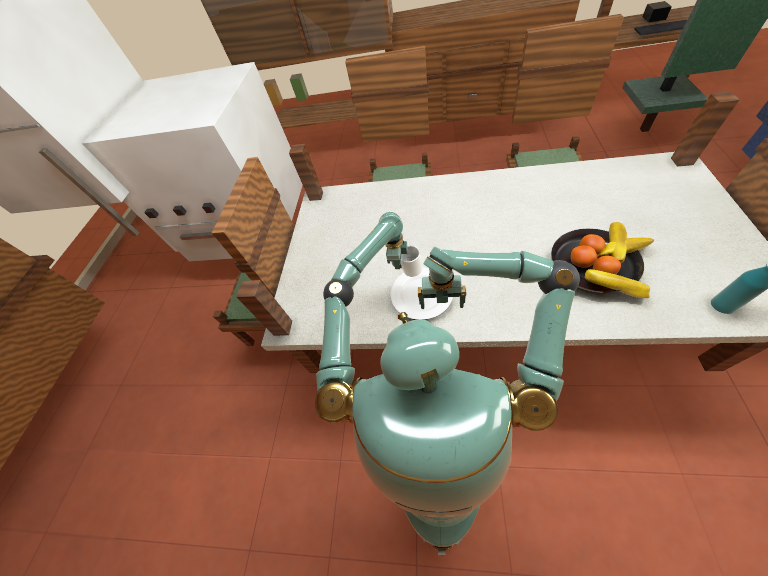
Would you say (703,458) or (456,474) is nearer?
(456,474)

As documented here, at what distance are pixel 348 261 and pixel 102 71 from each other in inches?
79.28

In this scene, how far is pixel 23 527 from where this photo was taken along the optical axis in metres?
1.882

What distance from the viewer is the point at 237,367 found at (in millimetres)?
2253

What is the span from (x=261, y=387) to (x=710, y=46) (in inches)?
137.36

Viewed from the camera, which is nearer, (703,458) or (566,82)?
(703,458)

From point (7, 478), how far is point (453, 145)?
4.253 metres

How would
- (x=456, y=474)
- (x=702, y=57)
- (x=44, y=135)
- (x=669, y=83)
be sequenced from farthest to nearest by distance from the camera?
1. (x=669, y=83)
2. (x=702, y=57)
3. (x=44, y=135)
4. (x=456, y=474)

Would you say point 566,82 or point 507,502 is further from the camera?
point 566,82

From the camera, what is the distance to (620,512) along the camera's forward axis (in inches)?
59.28

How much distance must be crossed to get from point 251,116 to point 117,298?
2094mm

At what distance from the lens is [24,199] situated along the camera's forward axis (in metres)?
1.916

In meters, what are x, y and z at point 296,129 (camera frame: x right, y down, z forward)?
(-1.072, -1.941, 3.992)

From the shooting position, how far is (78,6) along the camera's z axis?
1.706 m

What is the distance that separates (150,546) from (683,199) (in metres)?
3.116

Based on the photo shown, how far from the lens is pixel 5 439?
1713mm

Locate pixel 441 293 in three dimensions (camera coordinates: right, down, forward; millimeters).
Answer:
(162, 15, 918)

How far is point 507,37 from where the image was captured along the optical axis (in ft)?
7.837

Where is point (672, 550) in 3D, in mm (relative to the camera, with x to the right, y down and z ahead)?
(1247, 1134, 1408)

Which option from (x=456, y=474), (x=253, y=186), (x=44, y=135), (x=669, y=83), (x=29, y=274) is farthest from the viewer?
(x=669, y=83)

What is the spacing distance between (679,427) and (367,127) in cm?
246.8

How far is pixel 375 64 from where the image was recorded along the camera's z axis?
6.175 feet

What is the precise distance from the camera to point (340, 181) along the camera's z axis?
10.698 feet
